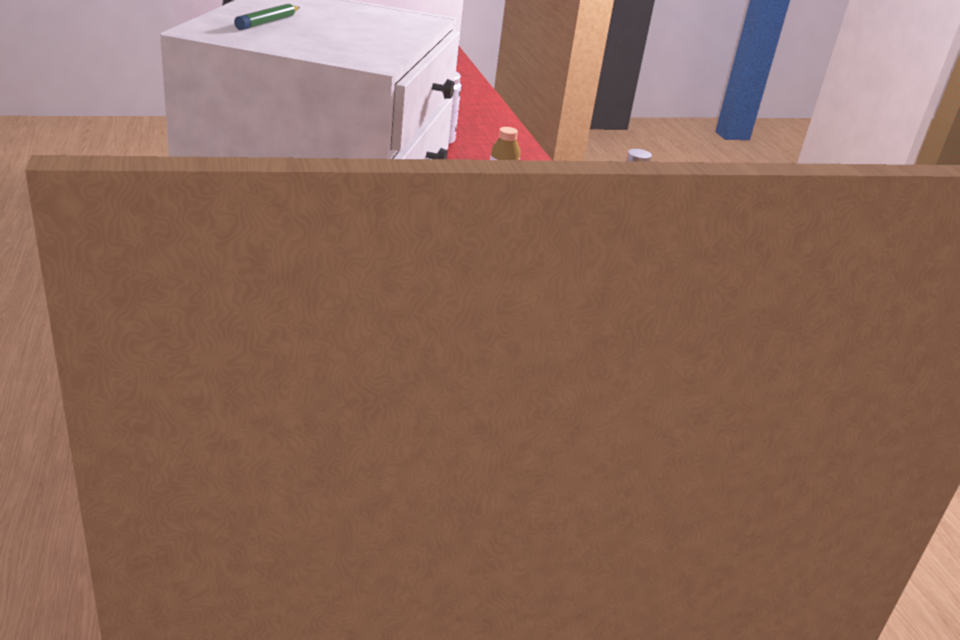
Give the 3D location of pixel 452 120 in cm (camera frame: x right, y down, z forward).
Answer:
(-5.2, -37.9, 169.8)

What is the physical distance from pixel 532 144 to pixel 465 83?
378 millimetres

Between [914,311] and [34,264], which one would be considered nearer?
[914,311]

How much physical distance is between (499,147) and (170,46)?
586 millimetres

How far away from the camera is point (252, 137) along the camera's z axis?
44.17 inches

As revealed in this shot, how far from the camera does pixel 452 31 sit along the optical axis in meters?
1.309

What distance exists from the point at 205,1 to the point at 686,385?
1923 mm

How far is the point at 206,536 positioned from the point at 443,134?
86.5cm

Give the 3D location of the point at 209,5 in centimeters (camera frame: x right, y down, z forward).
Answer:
(-66.2, -77.0, 218.7)

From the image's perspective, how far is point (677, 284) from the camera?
596mm

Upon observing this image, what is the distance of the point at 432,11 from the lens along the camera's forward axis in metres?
2.331

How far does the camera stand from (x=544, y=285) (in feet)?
1.866

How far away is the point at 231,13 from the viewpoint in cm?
119.9

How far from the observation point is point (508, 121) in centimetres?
188.4

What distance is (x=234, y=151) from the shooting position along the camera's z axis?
3.730ft

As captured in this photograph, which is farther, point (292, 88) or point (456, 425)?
point (292, 88)

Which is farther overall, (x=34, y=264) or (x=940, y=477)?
(x=34, y=264)
